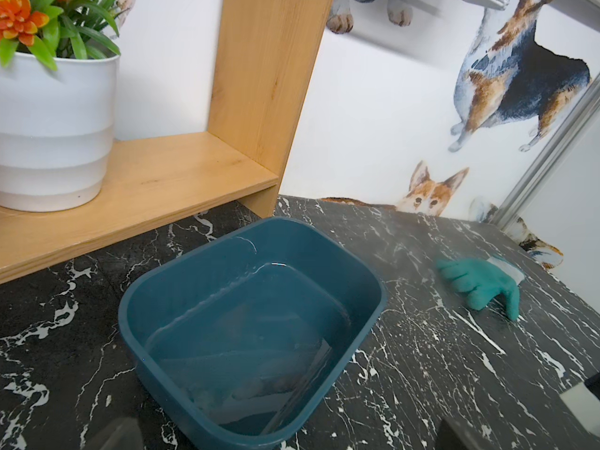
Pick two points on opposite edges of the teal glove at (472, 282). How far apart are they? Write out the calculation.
Real size ≈ 12.7 cm
Endpoints: (441, 273), (519, 296)
Size in the image = √((519 - 441)² + (296 - 273)²) = 81 px
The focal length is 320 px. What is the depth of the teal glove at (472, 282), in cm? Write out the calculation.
Distance from the camera = focal length · real size / size in the image = 320 · 12.7 / 81 = 50.2 cm
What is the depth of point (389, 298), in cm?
43.5
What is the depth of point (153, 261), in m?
0.362
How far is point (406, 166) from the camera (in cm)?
64.7
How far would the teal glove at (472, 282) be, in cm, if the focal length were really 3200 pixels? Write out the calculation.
Distance from the camera = focal length · real size / size in the image = 3200 · 12.7 / 81 = 501.7 cm
